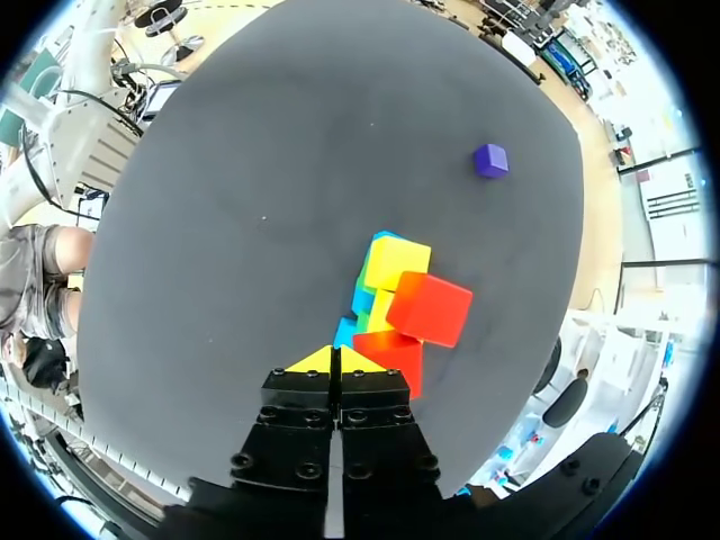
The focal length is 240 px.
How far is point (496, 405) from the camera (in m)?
0.230
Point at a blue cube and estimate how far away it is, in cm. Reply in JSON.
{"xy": [349, 326], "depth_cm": 20.2}
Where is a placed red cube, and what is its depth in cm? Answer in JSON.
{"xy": [429, 309], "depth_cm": 10.3}
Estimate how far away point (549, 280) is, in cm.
24.1
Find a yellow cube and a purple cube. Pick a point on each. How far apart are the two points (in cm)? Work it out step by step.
Yellow cube: at (394, 255), depth ~ 13.1 cm
Purple cube: at (491, 158), depth ~ 21.2 cm
Gap across the image ~ 17.7 cm
Depth gap = 21.2 - 13.1 = 8.1 cm
Distance = sqrt(gap across the image**2 + depth gap**2) = sqrt(17.7**2 + 8.1**2) = 19.5 cm
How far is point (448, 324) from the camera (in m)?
0.104
